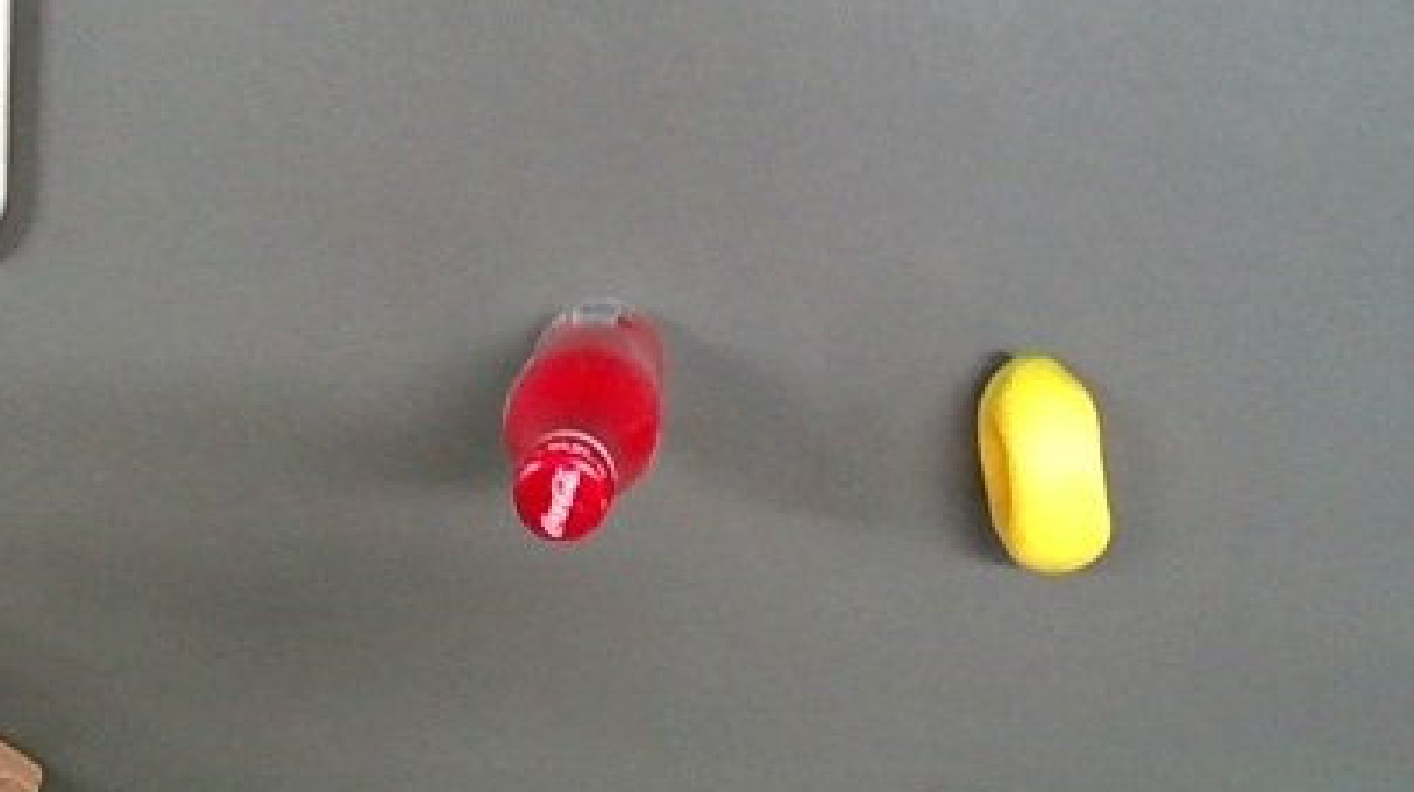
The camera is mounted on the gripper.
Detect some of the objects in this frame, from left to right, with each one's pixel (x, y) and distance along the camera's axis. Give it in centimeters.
1. red bottle: [581, 423]; 39.7 cm
2. yellow object: [1038, 423]; 50.6 cm

